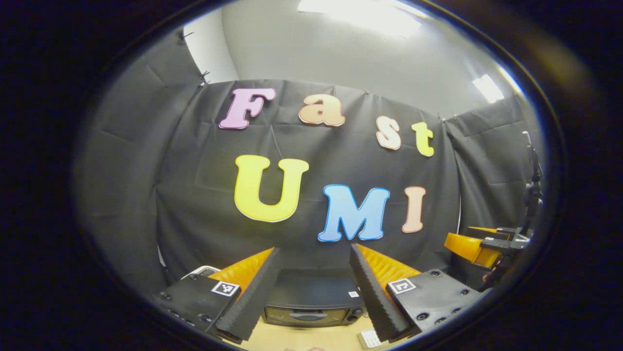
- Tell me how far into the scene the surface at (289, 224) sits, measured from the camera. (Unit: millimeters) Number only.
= 709
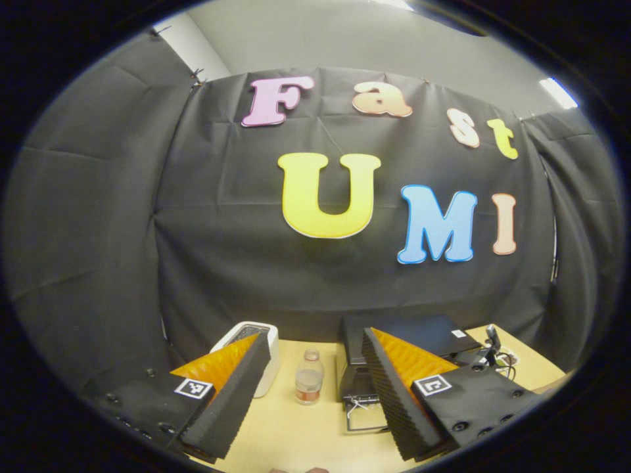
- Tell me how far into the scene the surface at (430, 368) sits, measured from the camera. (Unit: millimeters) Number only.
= 77
